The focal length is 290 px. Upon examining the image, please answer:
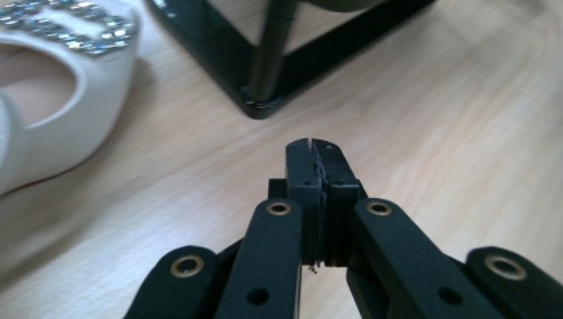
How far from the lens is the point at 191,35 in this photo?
0.201 m

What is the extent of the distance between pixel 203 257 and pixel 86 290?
113mm

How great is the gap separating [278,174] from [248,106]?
0.048 meters

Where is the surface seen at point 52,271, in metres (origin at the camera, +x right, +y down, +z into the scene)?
(-0.107, 0.052, 0.134)

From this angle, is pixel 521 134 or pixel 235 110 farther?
pixel 521 134

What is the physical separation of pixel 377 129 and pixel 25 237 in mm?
220

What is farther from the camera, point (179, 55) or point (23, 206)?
point (179, 55)

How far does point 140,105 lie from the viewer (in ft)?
0.594

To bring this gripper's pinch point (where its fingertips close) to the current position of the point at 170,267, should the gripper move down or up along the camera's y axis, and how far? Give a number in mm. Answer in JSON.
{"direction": "down", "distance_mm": 20}

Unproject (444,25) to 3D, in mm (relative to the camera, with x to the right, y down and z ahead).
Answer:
(172, -142, 303)

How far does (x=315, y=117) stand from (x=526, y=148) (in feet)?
0.638

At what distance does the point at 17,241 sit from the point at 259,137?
0.442ft

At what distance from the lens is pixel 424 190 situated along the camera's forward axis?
0.670 feet

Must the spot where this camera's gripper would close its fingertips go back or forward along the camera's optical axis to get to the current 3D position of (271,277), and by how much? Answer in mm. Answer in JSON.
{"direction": "back", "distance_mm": 59}

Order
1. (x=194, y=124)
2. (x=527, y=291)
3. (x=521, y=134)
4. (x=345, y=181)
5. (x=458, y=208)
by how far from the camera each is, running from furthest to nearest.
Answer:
(x=521, y=134) > (x=458, y=208) > (x=194, y=124) > (x=345, y=181) > (x=527, y=291)

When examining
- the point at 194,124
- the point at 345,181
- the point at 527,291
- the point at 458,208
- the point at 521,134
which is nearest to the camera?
the point at 527,291

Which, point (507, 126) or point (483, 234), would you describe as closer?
point (483, 234)

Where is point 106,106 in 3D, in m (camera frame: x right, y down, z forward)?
(-0.092, -0.028, 0.151)

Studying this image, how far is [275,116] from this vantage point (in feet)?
0.661

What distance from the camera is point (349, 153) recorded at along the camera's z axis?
0.203 meters

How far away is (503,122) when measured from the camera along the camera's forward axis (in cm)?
25.7

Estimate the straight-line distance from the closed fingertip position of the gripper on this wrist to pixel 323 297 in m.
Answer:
0.087

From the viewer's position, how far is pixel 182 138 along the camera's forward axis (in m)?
0.178

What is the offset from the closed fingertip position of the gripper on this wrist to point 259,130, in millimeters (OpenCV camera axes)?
(-25, -21, 82)

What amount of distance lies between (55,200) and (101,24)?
0.095 m

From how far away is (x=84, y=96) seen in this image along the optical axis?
0.134 meters

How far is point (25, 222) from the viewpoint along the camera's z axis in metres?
0.140
